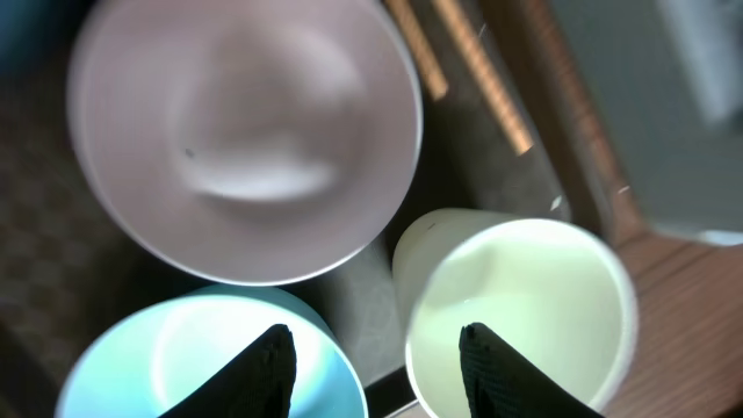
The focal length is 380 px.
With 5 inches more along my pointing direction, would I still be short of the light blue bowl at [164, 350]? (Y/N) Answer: N
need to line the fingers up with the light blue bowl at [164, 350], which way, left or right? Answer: left
